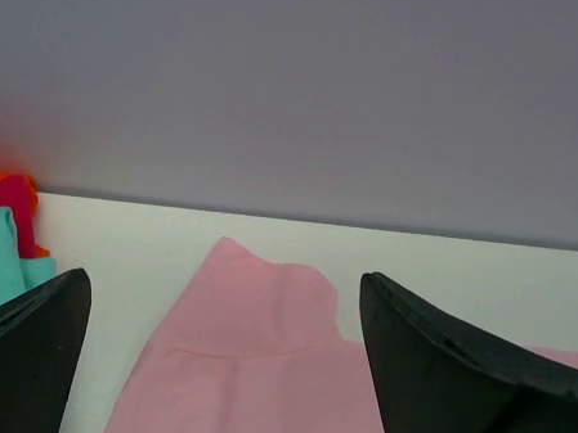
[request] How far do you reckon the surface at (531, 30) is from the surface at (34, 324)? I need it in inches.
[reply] 13.3in
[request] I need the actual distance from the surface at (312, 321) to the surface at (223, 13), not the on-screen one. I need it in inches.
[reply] 11.2in
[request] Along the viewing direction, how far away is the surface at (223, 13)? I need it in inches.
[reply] 12.3in
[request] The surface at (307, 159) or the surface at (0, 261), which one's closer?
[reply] the surface at (0, 261)
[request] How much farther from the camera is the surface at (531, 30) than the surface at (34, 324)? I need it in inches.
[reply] 9.0in
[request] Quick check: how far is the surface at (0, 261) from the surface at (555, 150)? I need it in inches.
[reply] 17.9in
